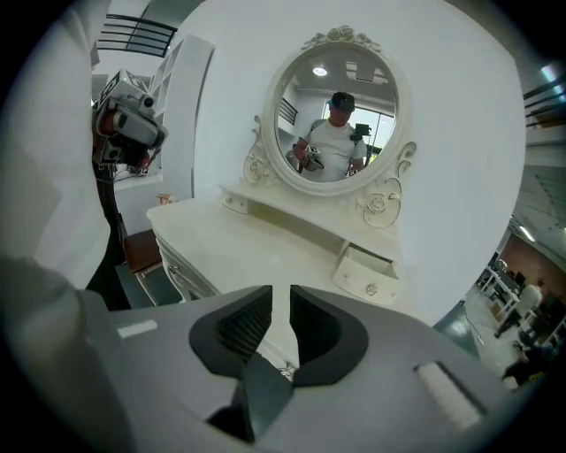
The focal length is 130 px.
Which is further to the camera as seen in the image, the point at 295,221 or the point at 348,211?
the point at 295,221

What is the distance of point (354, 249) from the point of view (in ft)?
1.203

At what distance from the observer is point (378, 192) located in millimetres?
379

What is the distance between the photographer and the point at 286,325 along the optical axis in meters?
0.204

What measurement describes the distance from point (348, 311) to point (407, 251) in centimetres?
51.8

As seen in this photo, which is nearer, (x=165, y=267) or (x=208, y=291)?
(x=208, y=291)

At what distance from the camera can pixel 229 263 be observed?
1.001 feet

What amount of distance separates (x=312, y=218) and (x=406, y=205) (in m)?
0.323

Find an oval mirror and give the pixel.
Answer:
(340, 123)

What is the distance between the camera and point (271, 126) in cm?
48.7

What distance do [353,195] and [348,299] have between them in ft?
1.414

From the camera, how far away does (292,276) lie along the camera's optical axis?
1.023 feet

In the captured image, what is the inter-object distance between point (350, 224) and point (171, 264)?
62.2cm

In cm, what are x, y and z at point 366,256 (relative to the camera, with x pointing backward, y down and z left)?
(-34.2, 8.9, -23.6)

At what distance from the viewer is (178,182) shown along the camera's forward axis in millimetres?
869

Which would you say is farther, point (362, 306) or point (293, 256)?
point (293, 256)

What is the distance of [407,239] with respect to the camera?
373 millimetres

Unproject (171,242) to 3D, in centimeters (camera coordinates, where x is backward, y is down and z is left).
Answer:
(-30.5, 4.9, 31.1)
